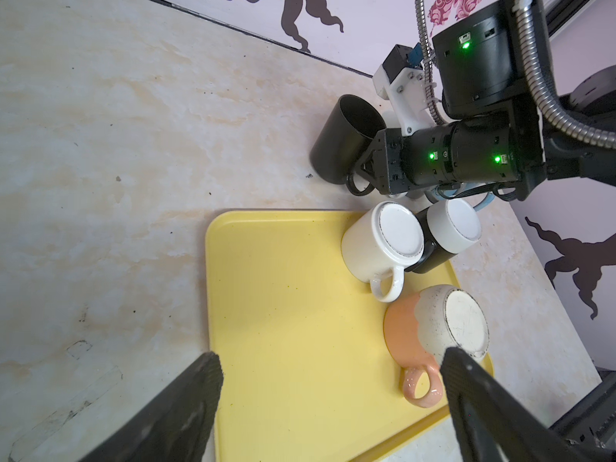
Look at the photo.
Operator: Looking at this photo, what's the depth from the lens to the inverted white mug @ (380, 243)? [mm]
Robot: I'd estimate 295 mm.
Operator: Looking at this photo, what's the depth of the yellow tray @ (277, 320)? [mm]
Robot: I'd estimate 295 mm.
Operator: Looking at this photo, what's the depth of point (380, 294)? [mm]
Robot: I'd estimate 321 mm.
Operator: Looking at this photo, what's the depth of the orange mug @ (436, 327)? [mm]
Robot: I'd estimate 267 mm.
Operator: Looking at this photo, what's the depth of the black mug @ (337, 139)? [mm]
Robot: I'd estimate 348 mm.
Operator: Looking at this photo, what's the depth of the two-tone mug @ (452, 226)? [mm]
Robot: I'd estimate 323 mm.
